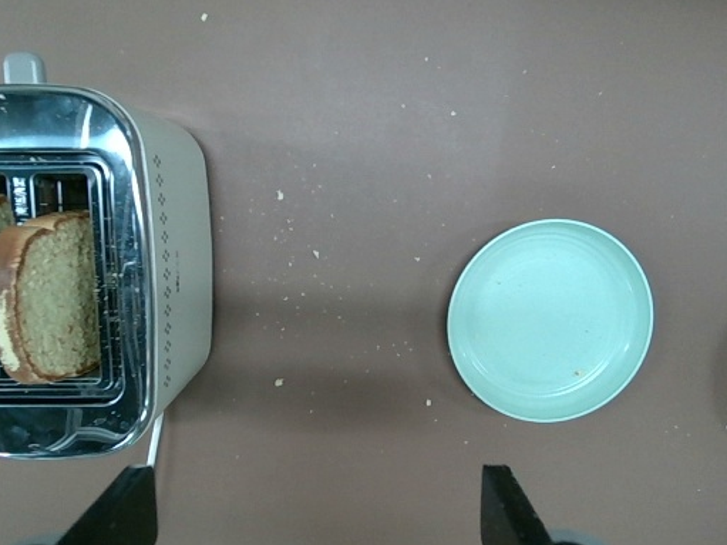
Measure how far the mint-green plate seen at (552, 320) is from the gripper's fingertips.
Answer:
About 17.0 in straight-line.
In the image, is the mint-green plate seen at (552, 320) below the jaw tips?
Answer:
No.
